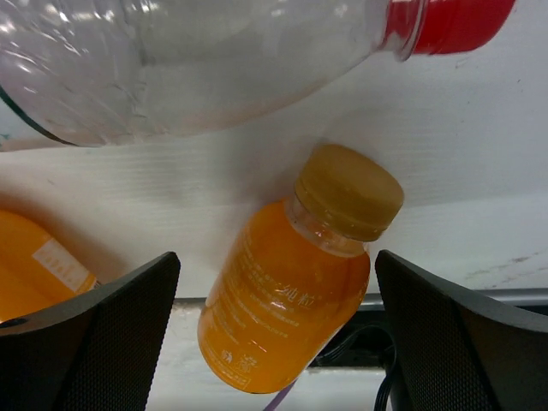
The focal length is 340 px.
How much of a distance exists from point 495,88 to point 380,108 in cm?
4.2

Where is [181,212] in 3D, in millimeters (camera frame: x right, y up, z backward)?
(-52, -1, -176)

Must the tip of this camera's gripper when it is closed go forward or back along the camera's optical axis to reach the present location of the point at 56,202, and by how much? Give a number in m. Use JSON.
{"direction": "forward", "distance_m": 0.024}

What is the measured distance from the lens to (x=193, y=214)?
6.94 inches

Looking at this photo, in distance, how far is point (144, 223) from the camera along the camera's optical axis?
7.19 inches

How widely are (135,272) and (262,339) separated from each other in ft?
0.200

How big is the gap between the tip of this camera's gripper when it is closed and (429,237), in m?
0.088

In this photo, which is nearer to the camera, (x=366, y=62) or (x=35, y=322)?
(x=35, y=322)

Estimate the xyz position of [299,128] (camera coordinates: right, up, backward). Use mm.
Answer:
(8, 34, -139)

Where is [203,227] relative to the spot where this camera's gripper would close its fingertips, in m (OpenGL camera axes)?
(-0.041, 0.009, -0.034)

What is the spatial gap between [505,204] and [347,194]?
0.090 m

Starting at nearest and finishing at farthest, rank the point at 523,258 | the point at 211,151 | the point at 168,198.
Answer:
the point at 211,151
the point at 168,198
the point at 523,258

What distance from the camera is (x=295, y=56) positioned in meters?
0.119

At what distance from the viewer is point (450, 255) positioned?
19.2cm

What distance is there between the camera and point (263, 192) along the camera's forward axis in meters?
0.164

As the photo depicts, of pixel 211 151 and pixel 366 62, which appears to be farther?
pixel 211 151

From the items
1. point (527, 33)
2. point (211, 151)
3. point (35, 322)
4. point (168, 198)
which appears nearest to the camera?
point (35, 322)

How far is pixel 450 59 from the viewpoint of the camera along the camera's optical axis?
0.118 metres

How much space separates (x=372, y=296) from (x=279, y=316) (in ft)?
0.362

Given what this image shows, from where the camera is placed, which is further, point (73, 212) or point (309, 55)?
point (73, 212)

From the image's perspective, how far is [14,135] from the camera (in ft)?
0.477

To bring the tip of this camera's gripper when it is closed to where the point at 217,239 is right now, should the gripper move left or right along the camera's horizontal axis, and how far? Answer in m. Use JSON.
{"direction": "left", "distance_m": 0.034}

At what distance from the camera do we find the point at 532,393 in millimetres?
61

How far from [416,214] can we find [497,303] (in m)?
0.091

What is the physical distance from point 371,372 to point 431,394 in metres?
0.236

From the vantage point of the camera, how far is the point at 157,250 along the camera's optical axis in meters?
0.199

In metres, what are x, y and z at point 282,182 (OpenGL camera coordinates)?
(0.001, 0.013, -0.159)
